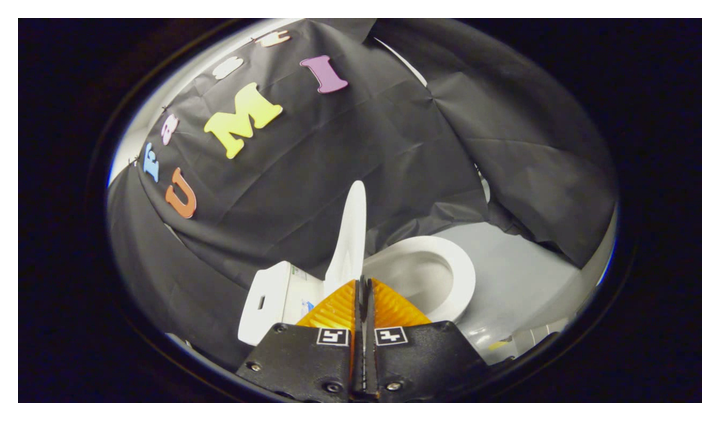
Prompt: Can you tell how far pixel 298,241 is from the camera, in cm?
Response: 107.9

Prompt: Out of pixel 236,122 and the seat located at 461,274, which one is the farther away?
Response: pixel 236,122

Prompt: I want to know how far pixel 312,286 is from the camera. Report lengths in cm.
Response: 55.6

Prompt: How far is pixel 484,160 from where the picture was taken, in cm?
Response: 65.2

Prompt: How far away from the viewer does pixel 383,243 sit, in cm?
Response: 126.7

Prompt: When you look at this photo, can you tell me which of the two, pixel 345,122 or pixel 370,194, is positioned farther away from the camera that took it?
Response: pixel 370,194

